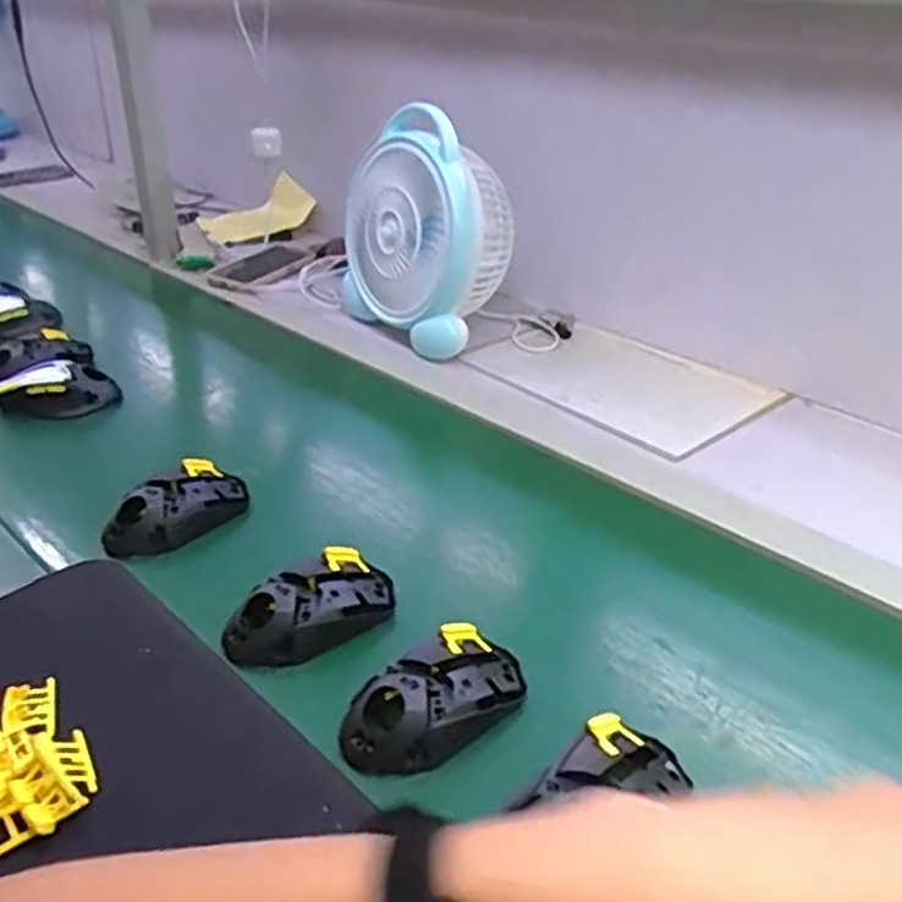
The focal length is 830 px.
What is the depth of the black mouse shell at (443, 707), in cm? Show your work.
Edges: (348, 765), (506, 648)
Actual size ≈ 11.5 cm
Size in the image = √((506 − 348)² + (765 − 648)²) = 197 px
Depth = focal length × actual size ÷ size in the image = 830 × 11.5 ÷ 197 = 48.5 cm
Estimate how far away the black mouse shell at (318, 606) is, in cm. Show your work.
Edges: (225, 657), (383, 571)
Actual size ≈ 12.0 cm
Size in the image = √((383 − 225)² + (657 − 571)²) = 180 px
Depth = focal length × actual size ÷ size in the image = 830 × 12.0 ÷ 180 = 55.3 cm
